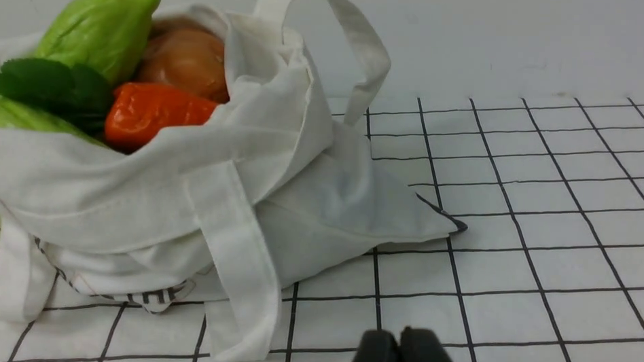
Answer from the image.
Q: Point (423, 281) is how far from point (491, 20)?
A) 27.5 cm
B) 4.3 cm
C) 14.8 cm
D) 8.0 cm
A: A
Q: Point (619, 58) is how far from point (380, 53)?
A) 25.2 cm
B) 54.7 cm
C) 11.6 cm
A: A
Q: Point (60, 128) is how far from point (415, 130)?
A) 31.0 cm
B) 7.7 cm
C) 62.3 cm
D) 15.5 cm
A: A
